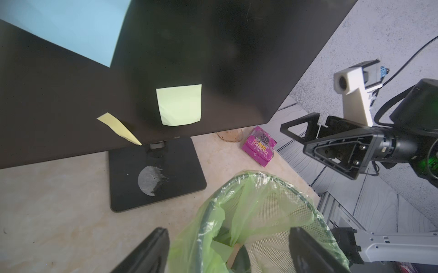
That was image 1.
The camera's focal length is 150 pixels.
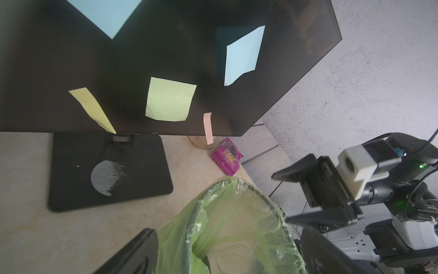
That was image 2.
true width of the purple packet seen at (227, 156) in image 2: 14.2 cm
